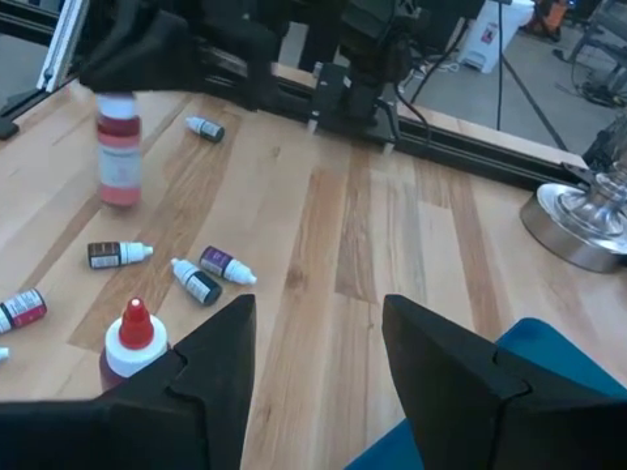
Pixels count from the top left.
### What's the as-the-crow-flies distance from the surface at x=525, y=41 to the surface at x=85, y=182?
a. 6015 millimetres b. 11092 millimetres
a.

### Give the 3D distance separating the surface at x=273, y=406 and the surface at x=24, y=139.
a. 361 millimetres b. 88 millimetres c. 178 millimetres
a.

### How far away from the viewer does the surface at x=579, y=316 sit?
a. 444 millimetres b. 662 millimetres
a.

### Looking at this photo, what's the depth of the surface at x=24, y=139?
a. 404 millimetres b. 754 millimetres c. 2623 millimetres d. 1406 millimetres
a.

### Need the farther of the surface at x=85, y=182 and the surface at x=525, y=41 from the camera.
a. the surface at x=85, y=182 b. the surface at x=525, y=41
b.

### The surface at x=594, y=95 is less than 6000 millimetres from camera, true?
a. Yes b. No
a.

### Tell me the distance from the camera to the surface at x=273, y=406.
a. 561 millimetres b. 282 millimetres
b.

